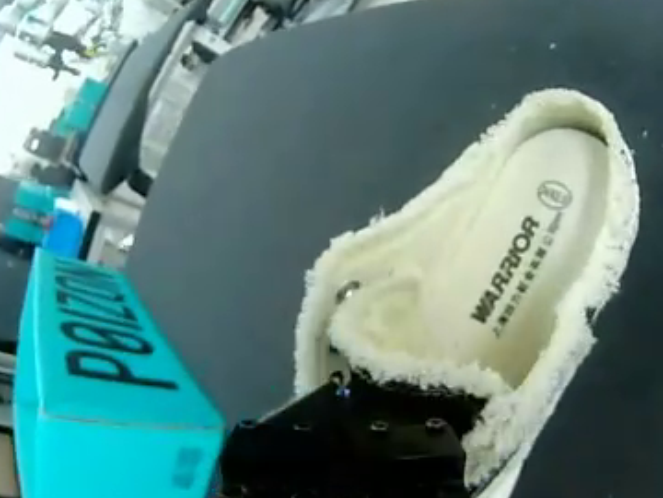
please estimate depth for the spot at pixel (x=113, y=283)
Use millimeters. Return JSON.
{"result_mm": 493}
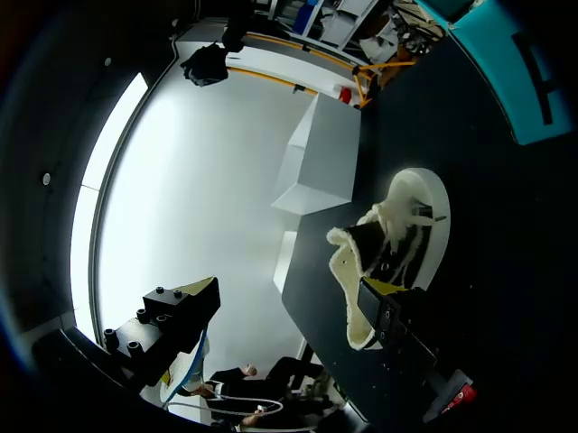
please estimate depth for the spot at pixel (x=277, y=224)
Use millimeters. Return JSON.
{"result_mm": 1632}
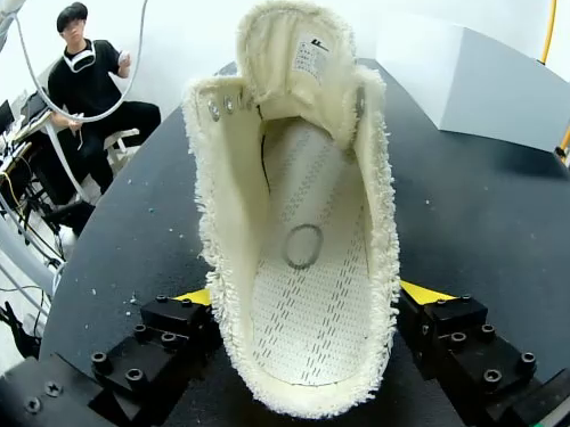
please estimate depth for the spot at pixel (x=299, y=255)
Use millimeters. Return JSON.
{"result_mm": 134}
